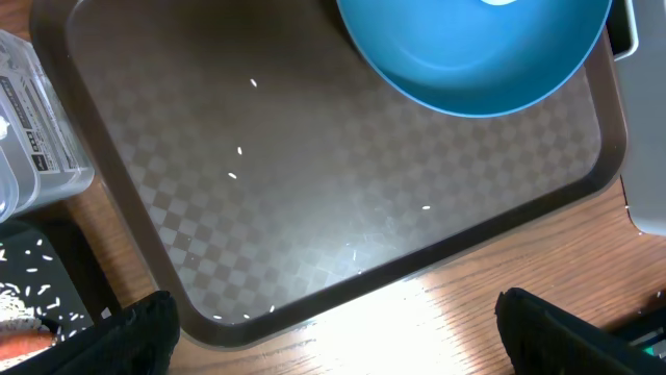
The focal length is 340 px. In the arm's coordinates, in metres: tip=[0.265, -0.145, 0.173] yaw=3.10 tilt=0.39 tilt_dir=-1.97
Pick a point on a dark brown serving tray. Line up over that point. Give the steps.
Dark brown serving tray: pixel (302, 188)
Spot straight below the gripper: (302, 210)
Error right in the picture ≈ -0.001 m
Error up in the picture ≈ 0.018 m
Picture right, in the arm's axes = (cos(yaw), sin(yaw)) = (cos(3.10), sin(3.10)) = (-0.999, 0.042)
Picture up, in the arm's axes = (-sin(yaw), cos(yaw)) = (-0.042, -0.999)
Move = error right × picture right + error up × picture up = -0.001 × (-0.999, 0.042) + 0.018 × (-0.042, -0.999) = (0.000, -0.018) m
Target = tip + move = (0.265, -0.145) + (0.000, -0.018) = (0.265, -0.163) m
Distance to move = √(0.000² + (-0.018)²) = 0.018 m
Lined up before moving (within 0.02 m)? 0.018 < 0.02, so yes
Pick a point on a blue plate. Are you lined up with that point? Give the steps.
Blue plate: pixel (477, 57)
Spot straight below the gripper: (302, 210)
Error right in the picture ≈ 0.143 m
Error up in the picture ≈ 0.125 m
Picture right, in the arm's axes = (cos(yaw), sin(yaw)) = (cos(3.10), sin(3.10)) = (-0.999, 0.042)
Picture up, in the arm's axes = (-sin(yaw), cos(yaw)) = (-0.042, -0.999)
Move = error right × picture right + error up × picture up = 0.143 × (-0.999, 0.042) + 0.125 × (-0.042, -0.999) = (-0.148, -0.119) m
Target = tip + move = (0.265, -0.145) + (-0.148, -0.119) = (0.117, -0.264) m
Distance to move = √((-0.148)² + (-0.119)²) = 0.190 m
Lined up (within 0.02 m)? 0.190 ≥ 0.02, so no
